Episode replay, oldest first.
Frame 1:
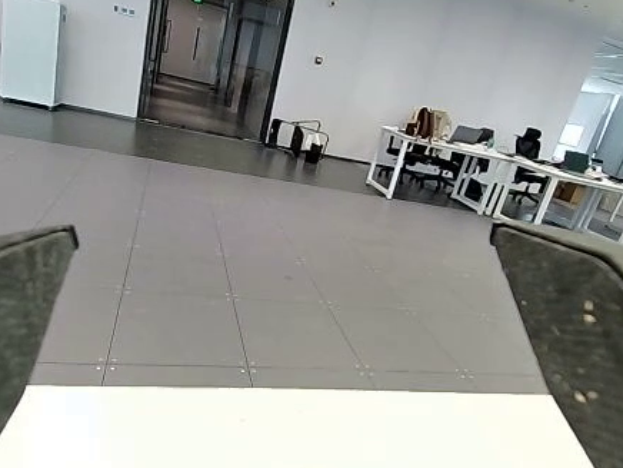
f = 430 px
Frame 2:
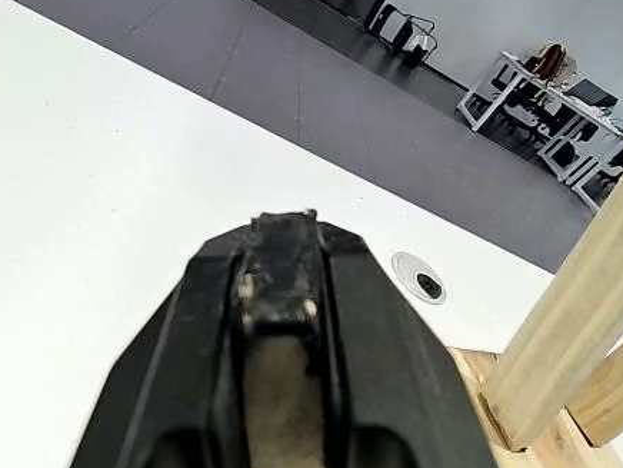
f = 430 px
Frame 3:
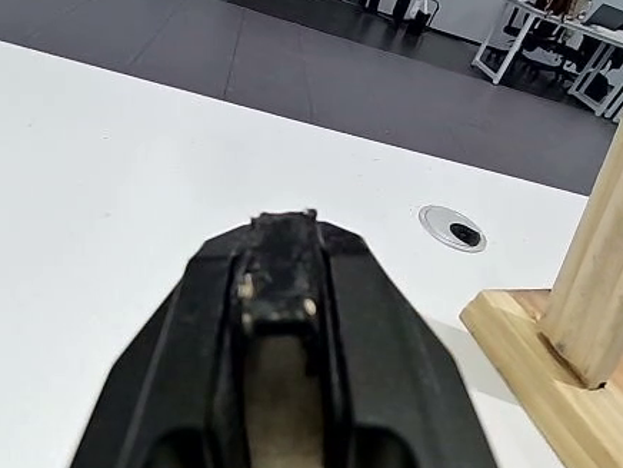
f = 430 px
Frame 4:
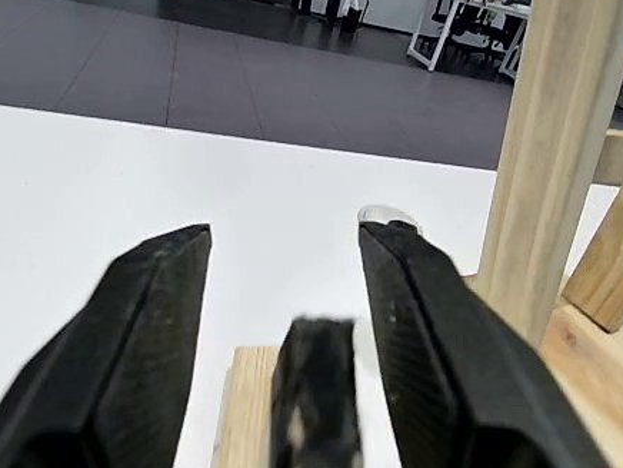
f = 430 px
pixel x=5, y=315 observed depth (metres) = 0.22
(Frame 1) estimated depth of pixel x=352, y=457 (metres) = 0.43
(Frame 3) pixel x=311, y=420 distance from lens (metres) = 0.07
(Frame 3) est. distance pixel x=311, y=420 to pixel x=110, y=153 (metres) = 0.30
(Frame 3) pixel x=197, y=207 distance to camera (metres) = 0.30
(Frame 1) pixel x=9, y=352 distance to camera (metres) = 0.07
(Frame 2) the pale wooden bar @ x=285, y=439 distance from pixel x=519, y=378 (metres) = 0.23
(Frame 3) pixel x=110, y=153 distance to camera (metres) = 0.32
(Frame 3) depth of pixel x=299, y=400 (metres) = 0.07
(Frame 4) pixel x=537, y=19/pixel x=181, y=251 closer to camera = pixel x=181, y=251
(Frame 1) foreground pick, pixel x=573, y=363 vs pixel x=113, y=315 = pixel x=573, y=363
